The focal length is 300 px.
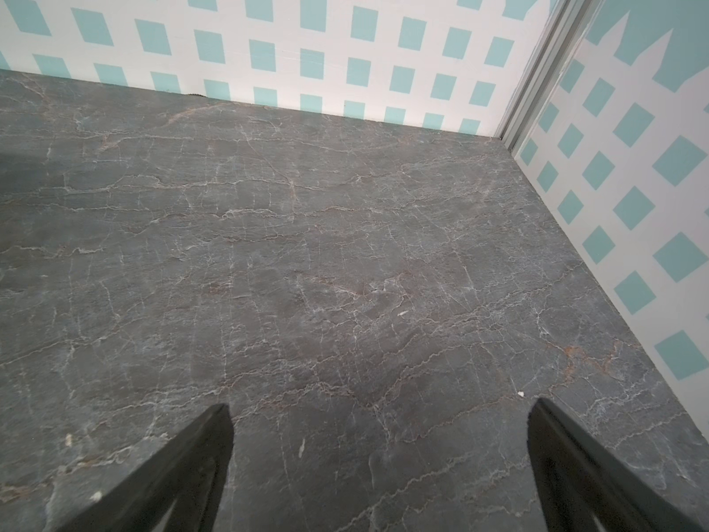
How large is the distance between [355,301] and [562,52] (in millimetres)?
401

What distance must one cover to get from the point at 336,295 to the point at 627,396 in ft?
0.71

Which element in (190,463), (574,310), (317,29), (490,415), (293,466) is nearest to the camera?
(190,463)

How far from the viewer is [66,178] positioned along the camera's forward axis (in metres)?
0.26

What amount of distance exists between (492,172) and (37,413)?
1.400 feet

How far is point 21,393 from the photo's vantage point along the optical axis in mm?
162

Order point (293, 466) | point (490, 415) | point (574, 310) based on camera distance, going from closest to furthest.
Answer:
point (293, 466) < point (490, 415) < point (574, 310)

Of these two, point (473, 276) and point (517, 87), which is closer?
point (473, 276)

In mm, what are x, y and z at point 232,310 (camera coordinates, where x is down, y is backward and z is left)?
(27, -204, 79)

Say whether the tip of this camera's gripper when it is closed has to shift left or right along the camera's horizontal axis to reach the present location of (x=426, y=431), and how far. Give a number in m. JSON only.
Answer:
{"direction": "right", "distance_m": 0.034}

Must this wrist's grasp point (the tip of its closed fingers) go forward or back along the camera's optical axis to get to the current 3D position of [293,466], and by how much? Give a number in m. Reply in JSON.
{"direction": "forward", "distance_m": 0.059}

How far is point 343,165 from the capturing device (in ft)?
1.07

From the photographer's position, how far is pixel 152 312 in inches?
7.73

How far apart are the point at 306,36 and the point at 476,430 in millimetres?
430

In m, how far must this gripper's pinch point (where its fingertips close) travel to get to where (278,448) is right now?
0.09

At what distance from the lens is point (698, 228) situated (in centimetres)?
22.0

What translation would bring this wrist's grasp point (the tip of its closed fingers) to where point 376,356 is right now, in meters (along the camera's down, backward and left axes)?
(0.007, -0.099, -0.007)

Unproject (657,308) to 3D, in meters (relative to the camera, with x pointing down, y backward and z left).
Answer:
(0.036, -0.249, -0.273)

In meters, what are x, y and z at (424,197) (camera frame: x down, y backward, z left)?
(-0.068, -0.310, -0.075)

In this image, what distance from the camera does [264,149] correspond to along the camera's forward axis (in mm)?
323

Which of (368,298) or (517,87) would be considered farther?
(517,87)

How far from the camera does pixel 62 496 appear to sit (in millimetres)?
140

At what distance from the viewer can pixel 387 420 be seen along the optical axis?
0.566 feet

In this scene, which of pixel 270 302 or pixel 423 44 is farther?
pixel 423 44

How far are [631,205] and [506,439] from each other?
0.26 m

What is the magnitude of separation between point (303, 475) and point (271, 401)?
0.128ft

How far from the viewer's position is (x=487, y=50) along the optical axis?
0.39 meters
